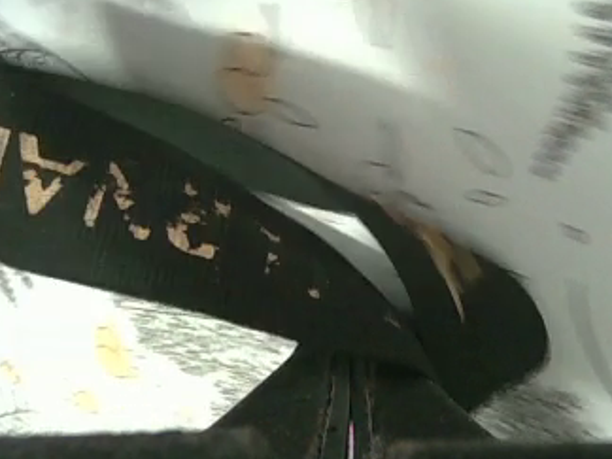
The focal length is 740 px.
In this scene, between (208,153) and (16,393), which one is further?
(16,393)

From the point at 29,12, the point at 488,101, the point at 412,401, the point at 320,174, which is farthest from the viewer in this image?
the point at 29,12

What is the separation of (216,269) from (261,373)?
4.2cm

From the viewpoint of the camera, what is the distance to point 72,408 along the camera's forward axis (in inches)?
8.90

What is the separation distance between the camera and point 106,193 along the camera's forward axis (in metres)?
0.149

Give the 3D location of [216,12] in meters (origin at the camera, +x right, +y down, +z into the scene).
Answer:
(-0.016, -0.039, 0.136)

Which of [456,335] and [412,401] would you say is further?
[456,335]

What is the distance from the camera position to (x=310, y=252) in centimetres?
14.0

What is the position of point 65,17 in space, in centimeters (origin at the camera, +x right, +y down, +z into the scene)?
(-4.9, -4.4, 15.6)

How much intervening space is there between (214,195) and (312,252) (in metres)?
0.022

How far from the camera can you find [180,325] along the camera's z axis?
18.2cm

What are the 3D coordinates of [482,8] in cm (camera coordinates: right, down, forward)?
(2.7, -3.4, 11.0)

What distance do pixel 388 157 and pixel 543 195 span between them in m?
0.028

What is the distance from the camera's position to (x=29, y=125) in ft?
0.512

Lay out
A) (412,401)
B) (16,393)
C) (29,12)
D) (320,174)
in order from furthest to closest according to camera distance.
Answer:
(16,393), (29,12), (320,174), (412,401)

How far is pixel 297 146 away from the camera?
14.0 centimetres

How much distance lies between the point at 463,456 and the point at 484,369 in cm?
10.5

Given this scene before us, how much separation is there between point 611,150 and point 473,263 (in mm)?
32

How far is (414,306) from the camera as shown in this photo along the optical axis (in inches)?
5.33

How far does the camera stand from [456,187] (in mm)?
127

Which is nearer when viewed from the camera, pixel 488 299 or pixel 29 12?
pixel 488 299

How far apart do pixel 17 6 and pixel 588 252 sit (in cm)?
12.6

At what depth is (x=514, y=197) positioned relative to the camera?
0.399 ft
